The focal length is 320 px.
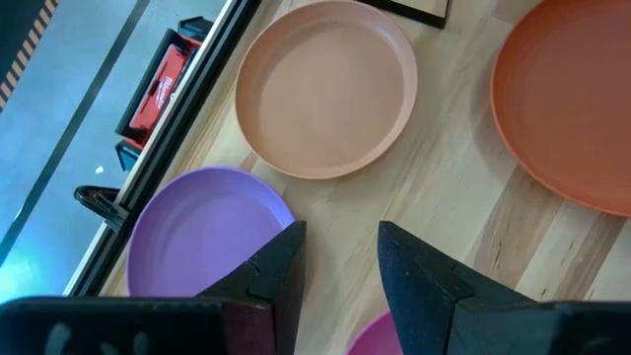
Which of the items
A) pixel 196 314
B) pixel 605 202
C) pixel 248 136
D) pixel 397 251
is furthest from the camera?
pixel 248 136

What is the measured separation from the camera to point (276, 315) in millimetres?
59

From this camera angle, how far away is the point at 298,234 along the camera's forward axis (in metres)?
0.093

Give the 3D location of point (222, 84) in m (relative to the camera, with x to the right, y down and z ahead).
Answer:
(-0.110, -0.111, 0.370)

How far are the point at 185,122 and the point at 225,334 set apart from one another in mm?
370

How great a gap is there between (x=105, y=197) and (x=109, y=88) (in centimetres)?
156.7

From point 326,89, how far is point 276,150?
3.28 inches

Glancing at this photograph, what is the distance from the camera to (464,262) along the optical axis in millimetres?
278

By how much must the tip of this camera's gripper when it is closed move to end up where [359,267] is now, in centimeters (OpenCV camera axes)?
(2.9, 6.3, 19.1)

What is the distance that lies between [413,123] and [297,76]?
0.440ft

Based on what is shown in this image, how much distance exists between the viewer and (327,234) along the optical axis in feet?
1.028

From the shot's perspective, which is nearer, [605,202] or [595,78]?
[605,202]

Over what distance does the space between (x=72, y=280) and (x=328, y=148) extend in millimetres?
338

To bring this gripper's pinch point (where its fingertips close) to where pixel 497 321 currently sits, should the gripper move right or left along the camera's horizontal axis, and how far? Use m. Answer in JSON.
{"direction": "right", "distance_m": 0.017}

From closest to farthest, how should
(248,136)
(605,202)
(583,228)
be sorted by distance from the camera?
(605,202)
(583,228)
(248,136)

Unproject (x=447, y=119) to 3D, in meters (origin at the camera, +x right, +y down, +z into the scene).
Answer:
(0.123, -0.057, 0.301)

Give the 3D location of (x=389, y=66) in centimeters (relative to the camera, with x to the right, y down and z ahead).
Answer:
(7.3, -11.5, 32.3)

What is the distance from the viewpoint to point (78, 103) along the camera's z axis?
1.656 m

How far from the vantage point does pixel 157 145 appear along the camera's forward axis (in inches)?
14.17

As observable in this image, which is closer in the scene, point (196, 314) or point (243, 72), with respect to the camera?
point (196, 314)

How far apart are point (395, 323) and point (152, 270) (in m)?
0.334

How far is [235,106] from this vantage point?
13.17 inches

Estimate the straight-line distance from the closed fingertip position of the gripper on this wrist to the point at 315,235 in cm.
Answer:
21.0

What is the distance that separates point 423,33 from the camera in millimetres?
320

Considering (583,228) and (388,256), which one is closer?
(388,256)

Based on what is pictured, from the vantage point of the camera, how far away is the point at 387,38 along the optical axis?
0.326m

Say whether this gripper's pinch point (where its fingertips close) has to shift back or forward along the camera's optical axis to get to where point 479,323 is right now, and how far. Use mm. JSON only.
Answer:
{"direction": "back", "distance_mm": 57}
